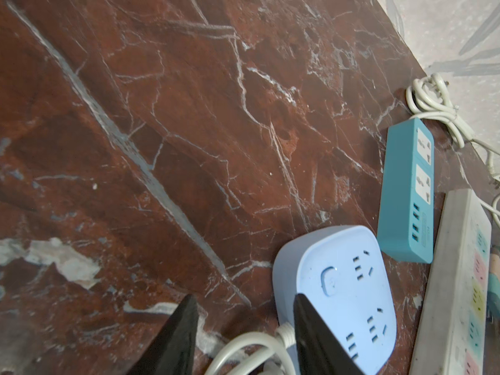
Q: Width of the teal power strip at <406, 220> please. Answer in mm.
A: 59 mm
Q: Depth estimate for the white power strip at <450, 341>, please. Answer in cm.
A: 21.3 cm
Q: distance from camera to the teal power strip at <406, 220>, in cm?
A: 21.2 cm
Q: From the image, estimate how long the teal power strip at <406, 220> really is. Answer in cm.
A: 15.7 cm
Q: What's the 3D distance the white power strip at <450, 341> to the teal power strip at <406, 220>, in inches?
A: 4.9 in
